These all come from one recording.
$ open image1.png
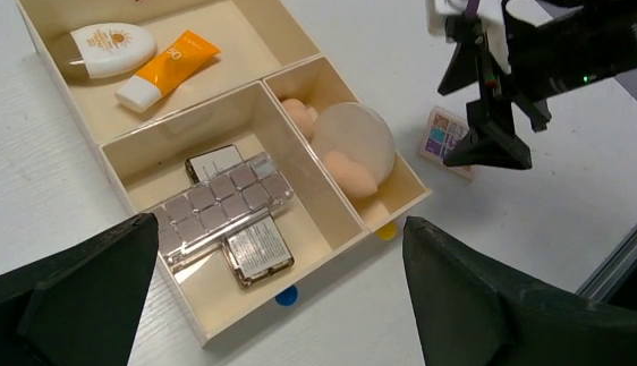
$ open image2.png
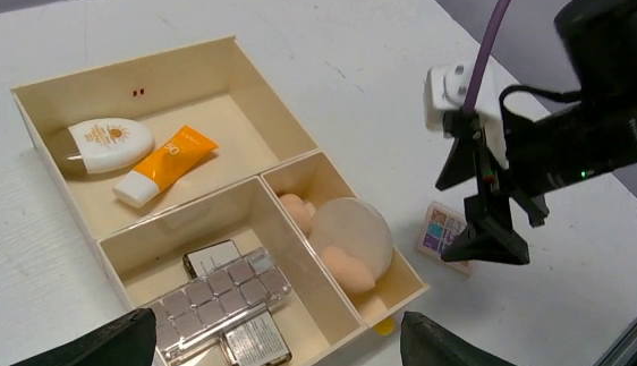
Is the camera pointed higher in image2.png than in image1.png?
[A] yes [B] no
A
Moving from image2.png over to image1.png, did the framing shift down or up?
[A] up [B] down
B
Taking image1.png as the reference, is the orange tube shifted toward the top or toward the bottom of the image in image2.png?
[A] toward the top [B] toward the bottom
B
